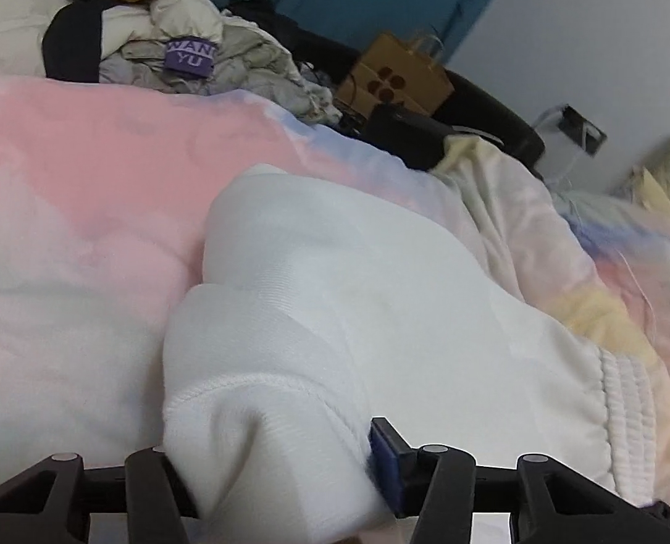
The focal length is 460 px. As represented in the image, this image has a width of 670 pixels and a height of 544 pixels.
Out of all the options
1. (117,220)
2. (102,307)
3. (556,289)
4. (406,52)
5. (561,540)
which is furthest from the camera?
(406,52)

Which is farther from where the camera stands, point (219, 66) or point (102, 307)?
point (219, 66)

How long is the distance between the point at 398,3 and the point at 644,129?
0.970 metres

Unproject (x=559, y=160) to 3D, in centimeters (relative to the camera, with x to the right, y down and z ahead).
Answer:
(74.7, -38.3, 138.5)

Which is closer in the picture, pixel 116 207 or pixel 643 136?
pixel 116 207

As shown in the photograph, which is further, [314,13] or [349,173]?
[314,13]

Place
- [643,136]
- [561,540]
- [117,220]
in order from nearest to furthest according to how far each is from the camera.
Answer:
1. [561,540]
2. [117,220]
3. [643,136]

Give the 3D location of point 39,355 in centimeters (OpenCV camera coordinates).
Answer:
(-13.0, 3.4, 17.3)

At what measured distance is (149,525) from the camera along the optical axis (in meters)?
0.066

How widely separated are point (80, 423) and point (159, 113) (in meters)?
0.263

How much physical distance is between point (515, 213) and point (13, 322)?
0.587m

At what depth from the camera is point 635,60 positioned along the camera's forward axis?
1154mm

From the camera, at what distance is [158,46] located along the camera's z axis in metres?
0.789

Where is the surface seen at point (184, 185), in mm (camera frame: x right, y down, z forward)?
(-102, -61, 304)

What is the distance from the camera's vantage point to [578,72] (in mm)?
1335

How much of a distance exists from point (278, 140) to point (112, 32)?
2.010 ft

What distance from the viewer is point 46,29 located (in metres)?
0.667

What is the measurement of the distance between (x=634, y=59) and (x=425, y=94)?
0.741 meters

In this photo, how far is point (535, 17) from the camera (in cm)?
146.9

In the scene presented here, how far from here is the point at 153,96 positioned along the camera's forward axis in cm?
35.1

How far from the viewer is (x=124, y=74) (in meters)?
0.761

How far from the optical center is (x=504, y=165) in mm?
665

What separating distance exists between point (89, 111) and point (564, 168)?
1.443 m
